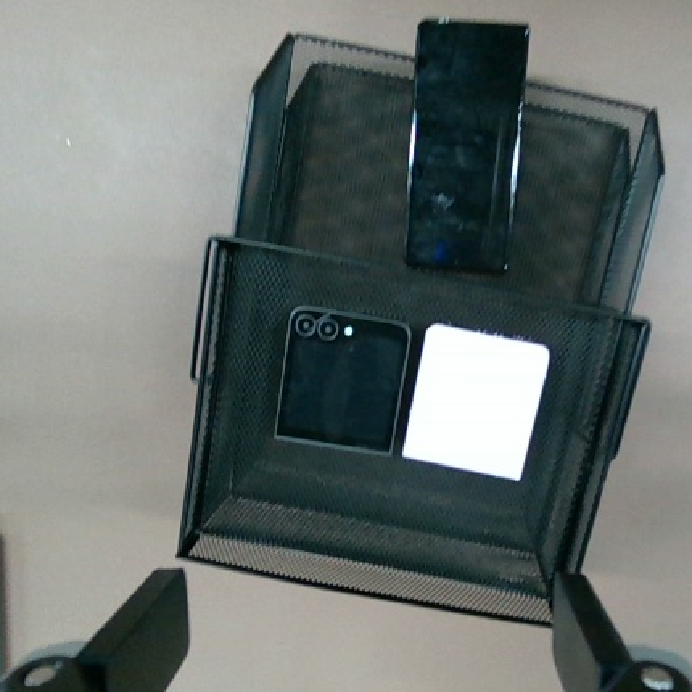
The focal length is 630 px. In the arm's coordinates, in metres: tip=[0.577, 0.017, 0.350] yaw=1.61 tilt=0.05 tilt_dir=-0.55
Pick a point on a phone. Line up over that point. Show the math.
Phone: pixel (472, 65)
Spot straight below the gripper: (405, 404)
Offset right in the picture ≈ 0.043 m
Offset up in the picture ≈ 0.203 m
Picture right, in the arm's axes = (cos(yaw), sin(yaw)) = (cos(1.61), sin(1.61)) = (-0.039, 0.999)
Picture up, in the arm's axes = (-sin(yaw), cos(yaw)) = (-0.999, -0.039)
Move = offset right × picture right + offset up × picture up = 0.043 × (-0.039, 0.999) + 0.203 × (-0.999, -0.039) = (-0.204, 0.035) m
Target = tip + move = (0.577, 0.017) + (-0.204, 0.035) = (0.373, 0.052) m
Distance to move = √((-0.204)² + 0.035²) = 0.207 m
Lined up before moving (within 0.02 m)? 0.207 ≥ 0.02, so no
